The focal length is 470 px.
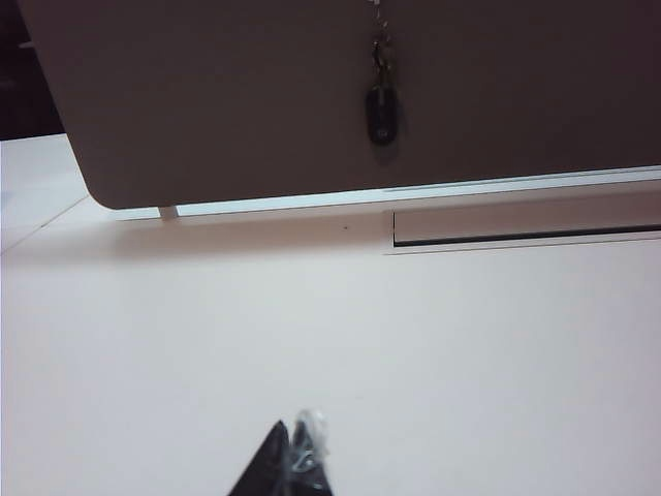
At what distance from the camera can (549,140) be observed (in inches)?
21.87

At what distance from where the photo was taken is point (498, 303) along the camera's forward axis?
39.8 centimetres

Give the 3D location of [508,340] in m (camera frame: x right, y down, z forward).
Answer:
(0.130, 0.071, 0.355)

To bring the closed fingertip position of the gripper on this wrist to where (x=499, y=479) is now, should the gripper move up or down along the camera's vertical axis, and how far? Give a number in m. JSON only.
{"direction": "down", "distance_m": 0.089}

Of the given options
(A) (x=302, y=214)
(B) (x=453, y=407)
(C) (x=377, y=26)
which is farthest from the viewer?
(A) (x=302, y=214)

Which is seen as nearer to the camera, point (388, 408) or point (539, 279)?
point (388, 408)

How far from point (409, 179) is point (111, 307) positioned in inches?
14.61

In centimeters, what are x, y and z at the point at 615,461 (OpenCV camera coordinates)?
(15.2, 11.7, 25.7)

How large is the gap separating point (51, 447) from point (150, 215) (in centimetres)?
42.2

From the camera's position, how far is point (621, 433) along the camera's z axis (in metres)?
0.273

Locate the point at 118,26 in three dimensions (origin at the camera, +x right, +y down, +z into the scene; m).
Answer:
(-0.252, -0.254, 0.545)

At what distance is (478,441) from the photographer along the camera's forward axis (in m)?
0.279

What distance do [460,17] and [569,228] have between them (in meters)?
0.254

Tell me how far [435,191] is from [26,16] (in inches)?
21.31

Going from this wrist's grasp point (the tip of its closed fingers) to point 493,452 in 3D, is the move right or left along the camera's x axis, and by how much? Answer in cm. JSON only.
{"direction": "right", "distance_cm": 9.9}

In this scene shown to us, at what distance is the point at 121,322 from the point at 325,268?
0.202 m

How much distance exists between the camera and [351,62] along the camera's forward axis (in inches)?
21.19

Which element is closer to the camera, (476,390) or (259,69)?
(476,390)

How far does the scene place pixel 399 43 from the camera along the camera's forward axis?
1.719 feet

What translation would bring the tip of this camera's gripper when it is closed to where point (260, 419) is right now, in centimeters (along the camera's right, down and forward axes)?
(-4.2, 7.8, 22.0)

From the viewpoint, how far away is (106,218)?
70.3cm

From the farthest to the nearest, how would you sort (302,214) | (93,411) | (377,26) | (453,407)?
(302,214)
(377,26)
(93,411)
(453,407)

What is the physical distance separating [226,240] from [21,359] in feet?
0.805

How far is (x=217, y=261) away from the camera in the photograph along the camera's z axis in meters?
0.533

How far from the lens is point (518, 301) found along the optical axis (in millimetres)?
398

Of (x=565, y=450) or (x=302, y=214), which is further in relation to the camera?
(x=302, y=214)

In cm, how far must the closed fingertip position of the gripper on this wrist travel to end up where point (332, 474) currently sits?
20.0
